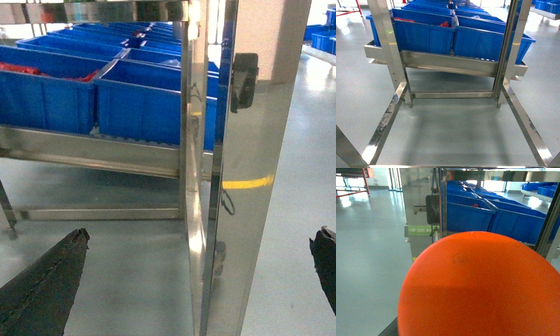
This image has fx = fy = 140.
Tell me the distance between the spot at (489, 203) and the orange disc at (479, 286). Report lengths in centimetres. Roughly is fine. Tell me briefly.
Estimated: 97 cm.
Estimate the distance from the camera to the spot at (454, 241). Report lengths in centimetres. Roughly is fine. Tell me briefly.
Maybe 8 cm.
How far is the orange disc at (479, 286) from me, looking through this camera in centimetres? Roughly is fine. Tell me briefly.
Its depth is about 7 cm.
